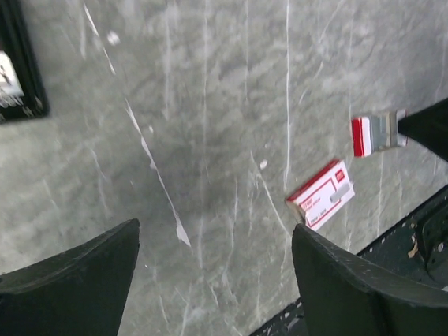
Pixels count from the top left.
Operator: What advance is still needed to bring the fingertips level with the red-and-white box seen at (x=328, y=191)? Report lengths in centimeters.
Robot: around 9.8 cm
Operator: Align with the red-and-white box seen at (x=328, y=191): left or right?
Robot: right
